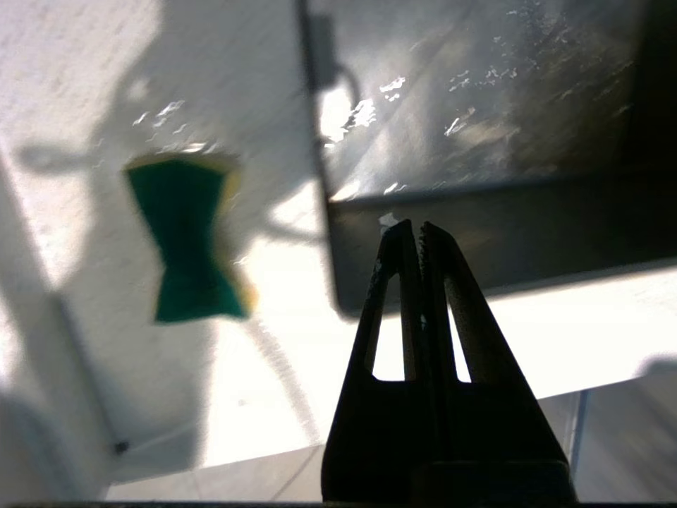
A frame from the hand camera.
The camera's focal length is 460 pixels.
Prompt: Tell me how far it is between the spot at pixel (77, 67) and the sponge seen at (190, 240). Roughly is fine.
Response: about 101 millimeters

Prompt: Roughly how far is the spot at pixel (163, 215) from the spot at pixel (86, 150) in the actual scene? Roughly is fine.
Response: about 49 millimeters

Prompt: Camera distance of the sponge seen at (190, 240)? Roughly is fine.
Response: about 274 millimeters

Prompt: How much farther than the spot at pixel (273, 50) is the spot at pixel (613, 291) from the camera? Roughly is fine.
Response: about 82 millimeters

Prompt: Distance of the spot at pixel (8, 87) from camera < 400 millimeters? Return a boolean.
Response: true

